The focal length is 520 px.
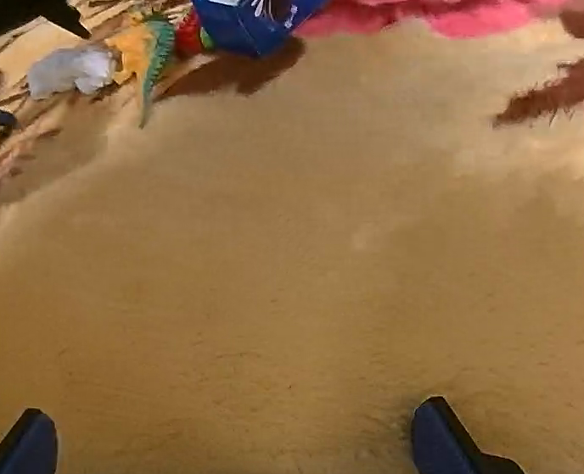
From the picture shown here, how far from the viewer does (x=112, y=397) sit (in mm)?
148

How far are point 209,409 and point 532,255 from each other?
0.323 ft

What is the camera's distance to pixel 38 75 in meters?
0.39

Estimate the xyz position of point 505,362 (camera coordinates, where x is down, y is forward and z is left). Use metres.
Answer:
(0.030, 0.118, -0.053)

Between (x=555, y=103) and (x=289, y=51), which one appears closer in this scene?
(x=555, y=103)

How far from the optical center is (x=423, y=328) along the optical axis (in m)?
0.13

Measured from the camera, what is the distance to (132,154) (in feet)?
0.94

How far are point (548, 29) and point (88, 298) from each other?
28.9 cm

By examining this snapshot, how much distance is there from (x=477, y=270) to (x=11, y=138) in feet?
1.26

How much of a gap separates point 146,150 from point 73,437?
0.18m

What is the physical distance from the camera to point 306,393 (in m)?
0.13

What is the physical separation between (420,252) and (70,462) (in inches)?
4.91

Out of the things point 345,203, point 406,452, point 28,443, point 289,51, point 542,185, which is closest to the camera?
point 28,443

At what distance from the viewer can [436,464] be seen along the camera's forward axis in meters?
0.10

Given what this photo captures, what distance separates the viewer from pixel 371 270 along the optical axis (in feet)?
0.49

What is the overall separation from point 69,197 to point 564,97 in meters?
0.24

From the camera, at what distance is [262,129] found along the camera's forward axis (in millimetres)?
256

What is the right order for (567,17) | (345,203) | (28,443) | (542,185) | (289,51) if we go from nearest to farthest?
(28,443)
(542,185)
(345,203)
(567,17)
(289,51)

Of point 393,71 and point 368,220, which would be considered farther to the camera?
point 393,71

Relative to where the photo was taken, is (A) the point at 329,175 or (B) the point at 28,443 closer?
(B) the point at 28,443

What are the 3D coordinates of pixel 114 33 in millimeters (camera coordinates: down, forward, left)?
(-210, 481, 175)

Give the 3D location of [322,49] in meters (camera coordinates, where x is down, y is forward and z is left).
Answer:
(-0.121, 0.322, -0.021)

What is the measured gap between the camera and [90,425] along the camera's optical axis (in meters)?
0.14
